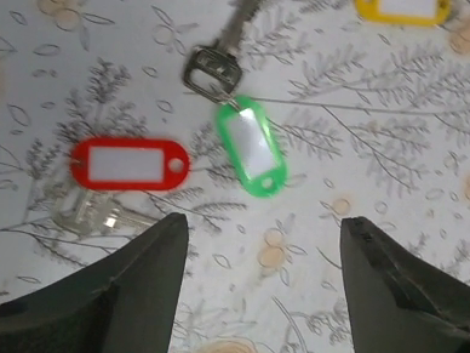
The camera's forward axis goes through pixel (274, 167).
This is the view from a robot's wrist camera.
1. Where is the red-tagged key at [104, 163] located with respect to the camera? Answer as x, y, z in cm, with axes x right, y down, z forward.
(-7.0, -0.1, 19.4)
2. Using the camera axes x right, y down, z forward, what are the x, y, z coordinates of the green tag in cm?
(-0.8, -0.5, 21.3)
